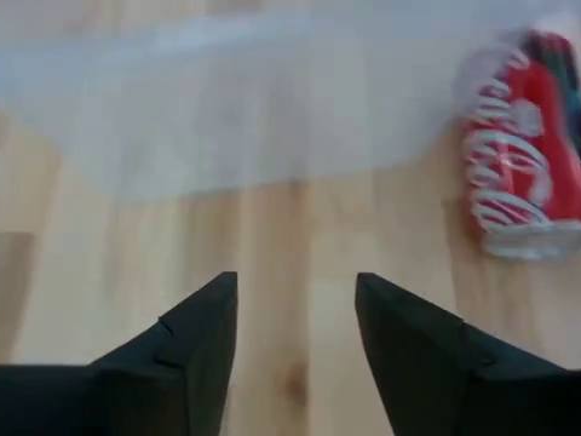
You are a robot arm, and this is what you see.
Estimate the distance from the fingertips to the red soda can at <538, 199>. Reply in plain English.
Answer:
I'd put it at 0.165 m.
